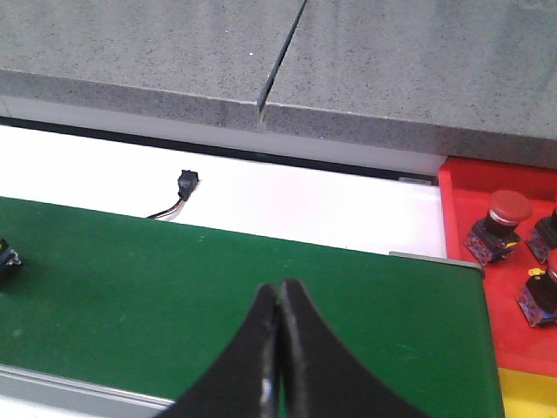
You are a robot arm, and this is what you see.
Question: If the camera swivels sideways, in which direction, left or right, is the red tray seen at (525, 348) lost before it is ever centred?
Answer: Left.

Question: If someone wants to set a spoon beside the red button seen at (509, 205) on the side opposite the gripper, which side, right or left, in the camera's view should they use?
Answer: Right.

